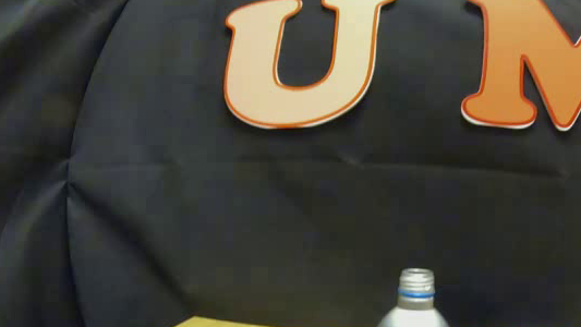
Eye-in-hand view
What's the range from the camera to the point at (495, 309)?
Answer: 440 millimeters
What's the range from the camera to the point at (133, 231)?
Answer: 648 millimeters
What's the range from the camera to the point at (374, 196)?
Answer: 522 millimeters
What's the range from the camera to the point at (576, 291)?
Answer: 395 millimeters
